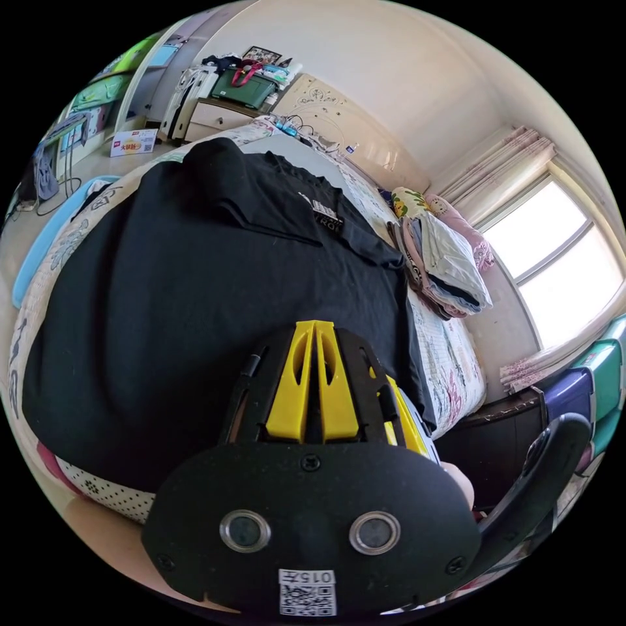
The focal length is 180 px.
Which is the far one, the black short-sleeve shirt at (195, 280) or the spot at pixel (417, 307)? The spot at pixel (417, 307).
checking depth order, the spot at pixel (190, 455) or the spot at pixel (357, 282) nearer the camera? The spot at pixel (190, 455).
From where the camera is, is the spot at pixel (254, 209) the more distant one compared to the spot at pixel (348, 161)? No.
